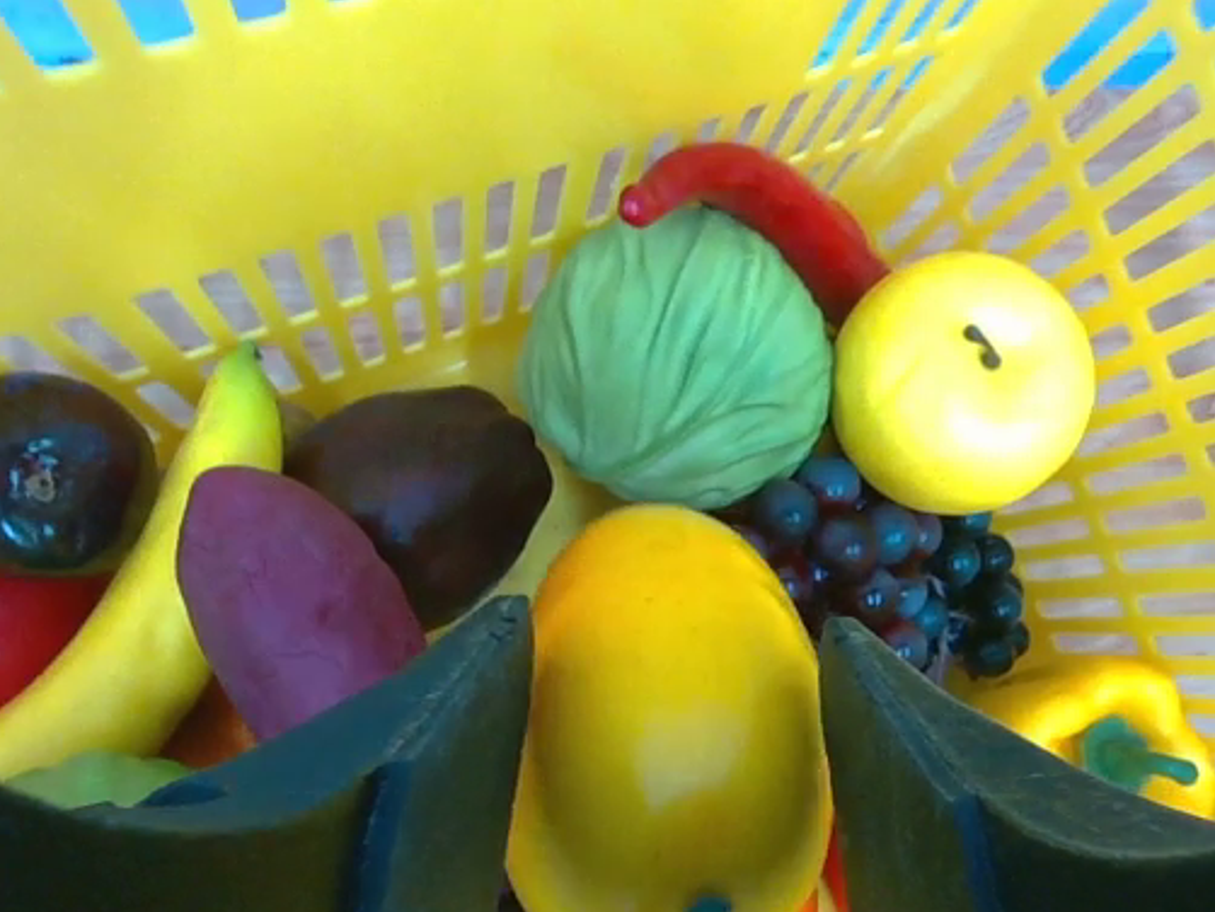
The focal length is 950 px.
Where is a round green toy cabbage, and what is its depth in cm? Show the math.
Pixel: (676, 349)
Edges: (571, 255), (788, 472)
Apparent size = sqrt((788 - 571)**2 + (472 - 255)**2) = 307 px
Physical size ~ 9.2 cm
Distance = focal length * physical size / apparent size = 950 * 9.2 / 307 = 28.5 cm
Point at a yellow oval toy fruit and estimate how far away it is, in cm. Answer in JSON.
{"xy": [671, 809], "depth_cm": 12.9}
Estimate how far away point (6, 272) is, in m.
0.191
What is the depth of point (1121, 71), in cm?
26.2
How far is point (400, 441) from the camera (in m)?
0.270
